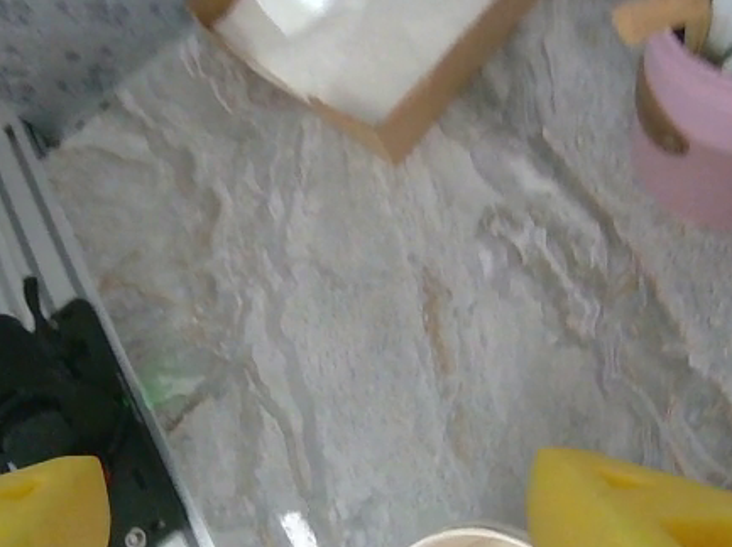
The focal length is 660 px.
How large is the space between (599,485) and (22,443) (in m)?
0.363

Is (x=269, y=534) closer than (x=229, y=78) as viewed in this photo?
Yes

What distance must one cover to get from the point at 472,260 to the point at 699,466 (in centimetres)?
17.0

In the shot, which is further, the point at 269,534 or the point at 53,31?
the point at 53,31

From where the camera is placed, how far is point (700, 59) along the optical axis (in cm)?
27.7

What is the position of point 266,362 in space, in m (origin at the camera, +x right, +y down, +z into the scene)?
(-0.070, 0.061, 0.461)

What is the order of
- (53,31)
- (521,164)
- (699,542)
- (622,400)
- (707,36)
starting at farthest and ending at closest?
(53,31) > (521,164) > (622,400) > (707,36) > (699,542)

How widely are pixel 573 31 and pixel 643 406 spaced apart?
0.840ft

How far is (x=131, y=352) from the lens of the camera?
0.494m

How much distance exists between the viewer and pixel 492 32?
452mm

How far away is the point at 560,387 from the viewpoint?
0.405 m

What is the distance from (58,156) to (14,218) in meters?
0.069

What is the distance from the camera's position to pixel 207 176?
51.9cm

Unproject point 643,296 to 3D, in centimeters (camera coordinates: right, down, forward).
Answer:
(16.3, 1.3, 40.6)

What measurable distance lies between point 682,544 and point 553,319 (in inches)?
13.77

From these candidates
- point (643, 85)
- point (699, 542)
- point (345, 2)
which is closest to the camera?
point (699, 542)

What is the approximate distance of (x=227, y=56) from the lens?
1.796 feet

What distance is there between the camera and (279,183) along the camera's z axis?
19.59 inches

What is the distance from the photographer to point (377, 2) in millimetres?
491

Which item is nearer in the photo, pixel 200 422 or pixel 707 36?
pixel 707 36

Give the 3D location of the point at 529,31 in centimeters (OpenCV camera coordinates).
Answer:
(11.7, -17.5, 47.4)

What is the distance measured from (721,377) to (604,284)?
0.257 ft

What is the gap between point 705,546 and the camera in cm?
7.7
